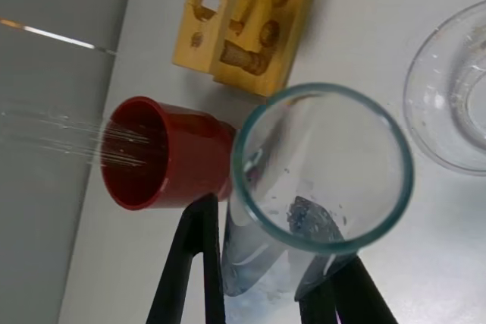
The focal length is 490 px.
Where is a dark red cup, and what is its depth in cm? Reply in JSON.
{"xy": [168, 184], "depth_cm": 33.8}
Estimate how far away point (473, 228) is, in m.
0.292
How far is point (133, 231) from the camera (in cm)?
50.5
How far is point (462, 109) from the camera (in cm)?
29.2
